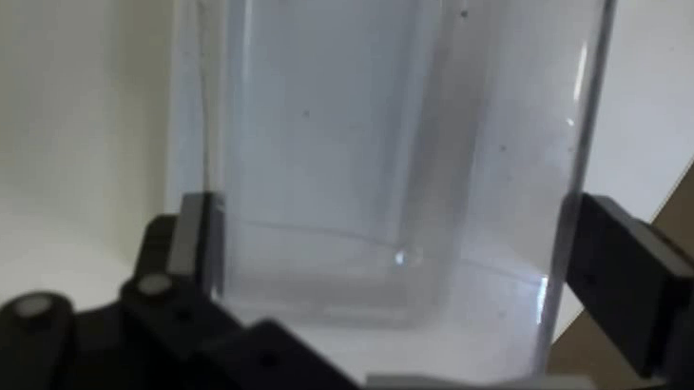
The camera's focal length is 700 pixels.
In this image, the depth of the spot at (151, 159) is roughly 22.7 centimeters.
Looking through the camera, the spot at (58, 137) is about 22.0 centimeters away.
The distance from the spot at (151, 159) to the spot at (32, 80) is 4.6 centimeters.
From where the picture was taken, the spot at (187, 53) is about 21.0 centimeters away.
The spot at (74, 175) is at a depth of 22.7 centimeters.
